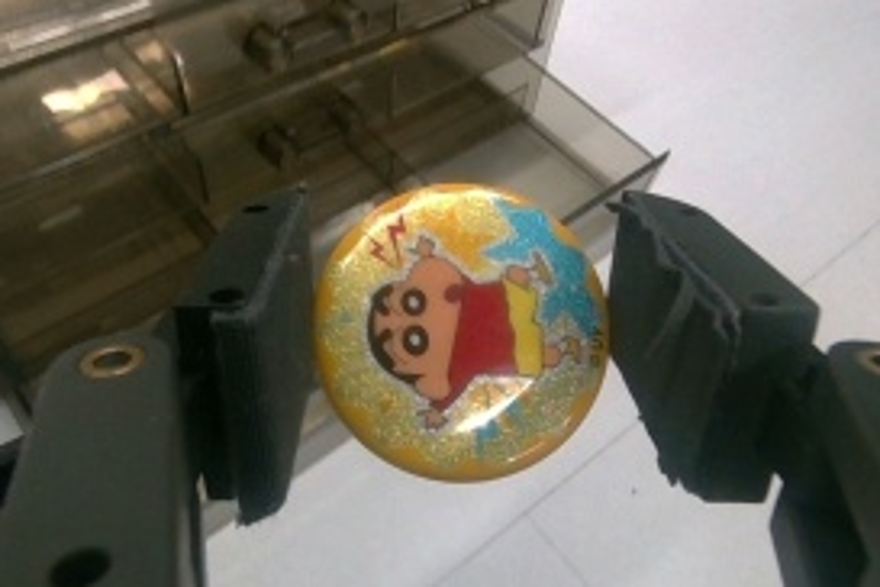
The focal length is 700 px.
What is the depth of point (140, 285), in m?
0.235
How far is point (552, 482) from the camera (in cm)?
21.0
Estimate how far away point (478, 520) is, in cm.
20.1
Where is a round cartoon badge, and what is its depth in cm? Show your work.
Location: (459, 298)
Endpoints: (462, 185), (462, 478)
Span in the image = 478 - 185 = 293 px
Actual span ≈ 4.5 cm
Depth = focal length * actual span / span in the image = 700 * 4.5 / 293 = 10.8 cm
